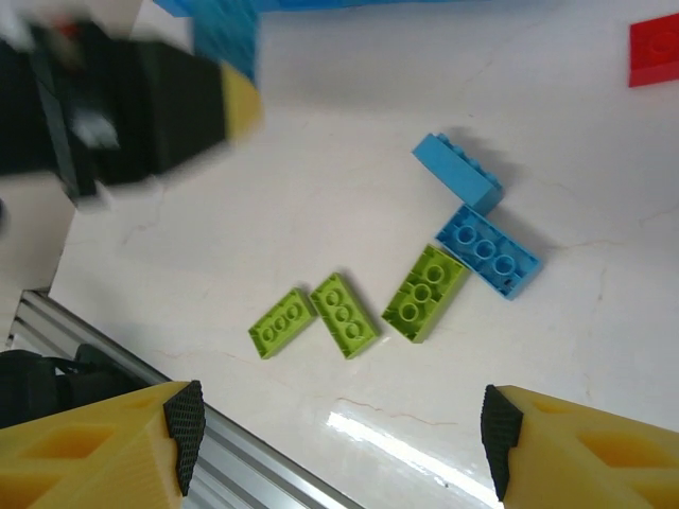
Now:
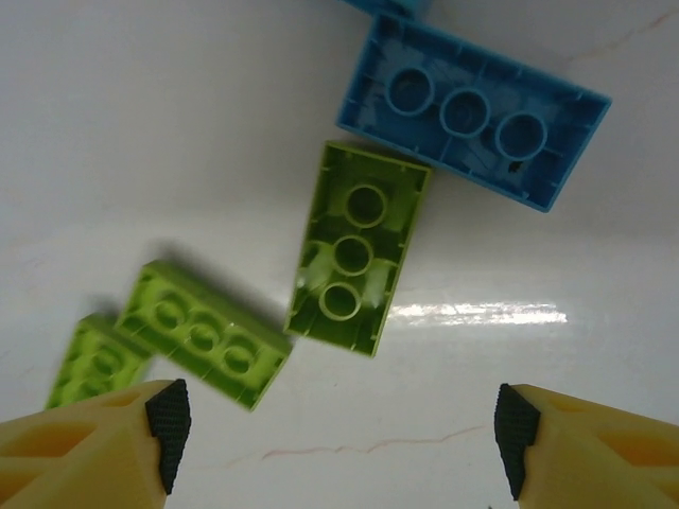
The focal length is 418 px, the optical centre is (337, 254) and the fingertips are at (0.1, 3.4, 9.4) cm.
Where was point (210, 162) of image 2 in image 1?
[378, 239]
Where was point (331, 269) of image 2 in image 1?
[410, 297]
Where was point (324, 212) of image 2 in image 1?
[416, 271]
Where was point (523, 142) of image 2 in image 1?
[505, 267]
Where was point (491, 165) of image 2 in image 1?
[491, 274]
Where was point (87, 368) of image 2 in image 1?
[282, 313]
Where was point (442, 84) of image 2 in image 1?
[479, 236]
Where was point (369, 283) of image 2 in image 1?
[425, 308]
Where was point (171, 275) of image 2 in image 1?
[342, 281]
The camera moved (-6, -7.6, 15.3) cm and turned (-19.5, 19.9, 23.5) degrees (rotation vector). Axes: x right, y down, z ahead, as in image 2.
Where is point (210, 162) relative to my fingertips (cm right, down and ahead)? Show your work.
In image 1: (378, 239)
Lens distortion: small
With the camera's turn undone = (378, 239) rotated by (19.5, -19.9, -23.5) degrees = (188, 103)
Shift in y = 103 − 162 = -59 px
Pixels from centre = 103 − 254 = -151 px
Depth = (focal length × move down − pixels from centre × move ahead) / shift = (418 × (-7.6) − (-151) × 15.3) / (-59) = (-3176.8 − (-2310.3)) / (-59) = -866.5 / (-59) = 14.7 cm
Right of the camera = (x − centre x) × depth / focal length = (210 − 337) × 14.7 / 418 = -4.5 cm
Down from the camera = (y − centre y) × depth / focal length = (162 − 254) × 14.7 / 418 = -3.2 cm
Offset = (right, down, depth) − fingertips = (-4.5, -3.2, 14.7) − (0.1, 3.4, 9.4) = (-4.6, -6.6, 5.3) cm
Would closing now pinch that exact spot? no
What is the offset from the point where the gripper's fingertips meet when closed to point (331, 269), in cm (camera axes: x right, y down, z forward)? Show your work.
In image 1: (410, 297)
Lens distortion: small
With the camera's turn undone = (410, 297) rotated by (19.5, -19.9, -23.5) degrees = (247, 152)
Shift in y = 152 − 269 = -117 px
Pixels from centre = 152 − 254 = -102 px
Depth = (focal length × move down − pixels from centre × move ahead) / shift = (418 × (-7.6) − (-102) × 15.3) / (-117) = (-3176.8 − (-1560.6)) / (-117) = -1616.2 / (-117) = 13.8 cm
Right of the camera = (x − centre x) × depth / focal length = (331 − 337) × 13.8 / 418 = -0.2 cm
Down from the camera = (y − centre y) × depth / focal length = (269 − 254) × 13.8 / 418 = 0.5 cm
Offset = (right, down, depth) − fingertips = (-0.2, 0.5, 13.8) − (0.1, 3.4, 9.4) = (-0.3, -2.9, 4.4) cm
Would closing now pinch that exact spot? no
